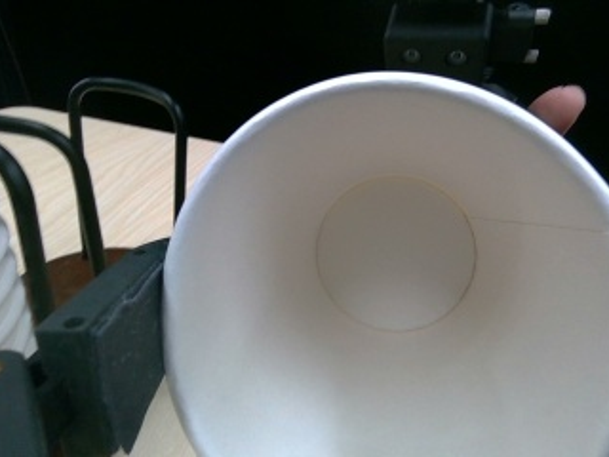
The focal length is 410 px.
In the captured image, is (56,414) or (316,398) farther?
(316,398)

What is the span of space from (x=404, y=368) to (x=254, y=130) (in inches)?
2.56

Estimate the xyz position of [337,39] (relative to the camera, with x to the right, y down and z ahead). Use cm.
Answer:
(7.3, -41.1, 89.2)

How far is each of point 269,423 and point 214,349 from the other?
0.020 metres

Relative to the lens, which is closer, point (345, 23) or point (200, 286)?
point (200, 286)

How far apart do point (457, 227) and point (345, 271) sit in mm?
30

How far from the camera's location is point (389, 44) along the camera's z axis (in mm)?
181

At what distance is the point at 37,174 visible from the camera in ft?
1.326

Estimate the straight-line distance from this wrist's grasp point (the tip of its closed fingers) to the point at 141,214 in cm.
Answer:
29.7

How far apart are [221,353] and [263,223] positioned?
2.8 centimetres

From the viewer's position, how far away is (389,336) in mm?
105

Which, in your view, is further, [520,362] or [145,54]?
[145,54]

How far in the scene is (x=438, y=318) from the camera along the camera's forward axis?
0.103 metres

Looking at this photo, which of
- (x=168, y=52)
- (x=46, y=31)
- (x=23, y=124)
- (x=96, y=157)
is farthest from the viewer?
(x=46, y=31)

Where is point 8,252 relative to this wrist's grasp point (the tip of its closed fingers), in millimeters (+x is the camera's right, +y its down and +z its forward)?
(-114, 0, 29)

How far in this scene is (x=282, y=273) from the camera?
9.8 cm

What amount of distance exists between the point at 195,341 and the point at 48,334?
0.089ft

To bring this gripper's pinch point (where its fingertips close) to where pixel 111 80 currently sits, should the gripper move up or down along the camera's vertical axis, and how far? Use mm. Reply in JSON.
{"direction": "up", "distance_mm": 89}

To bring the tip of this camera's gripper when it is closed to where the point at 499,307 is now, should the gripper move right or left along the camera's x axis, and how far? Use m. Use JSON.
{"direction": "right", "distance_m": 0.028}

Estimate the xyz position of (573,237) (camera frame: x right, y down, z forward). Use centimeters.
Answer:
(4.8, 0.2, 7.1)

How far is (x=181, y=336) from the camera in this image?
0.263ft

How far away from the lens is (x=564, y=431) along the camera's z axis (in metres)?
0.071

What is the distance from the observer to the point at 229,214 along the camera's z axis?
0.082 meters

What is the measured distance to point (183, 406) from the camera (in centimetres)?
7.8

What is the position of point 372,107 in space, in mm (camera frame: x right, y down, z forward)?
(12, -21, 72)

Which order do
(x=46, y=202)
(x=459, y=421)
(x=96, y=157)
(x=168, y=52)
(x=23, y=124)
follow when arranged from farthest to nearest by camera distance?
(x=168, y=52), (x=96, y=157), (x=46, y=202), (x=23, y=124), (x=459, y=421)
